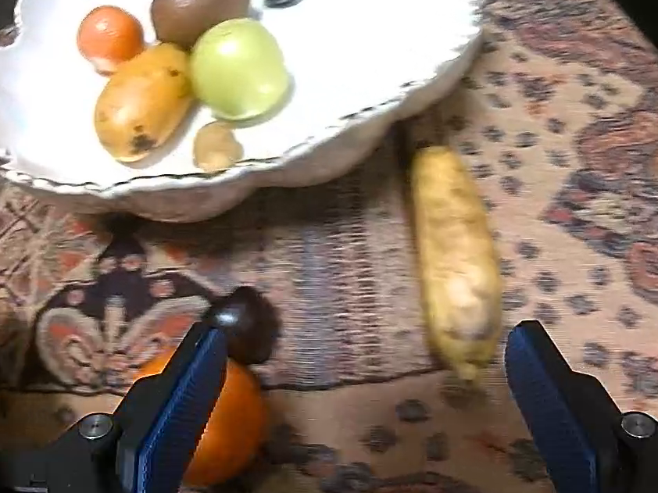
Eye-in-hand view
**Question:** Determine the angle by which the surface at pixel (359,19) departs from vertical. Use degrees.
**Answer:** About 77°

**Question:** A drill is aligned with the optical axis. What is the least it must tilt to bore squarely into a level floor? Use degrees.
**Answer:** About 30°

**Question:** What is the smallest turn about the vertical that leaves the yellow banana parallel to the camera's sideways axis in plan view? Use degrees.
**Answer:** About 89°

